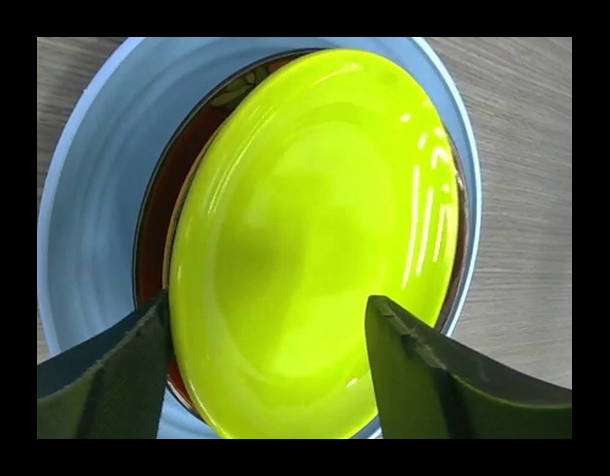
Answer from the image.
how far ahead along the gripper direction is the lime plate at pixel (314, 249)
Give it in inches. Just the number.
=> 1.2
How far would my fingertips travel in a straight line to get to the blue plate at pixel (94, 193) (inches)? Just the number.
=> 2.6
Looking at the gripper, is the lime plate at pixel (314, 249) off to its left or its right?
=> right
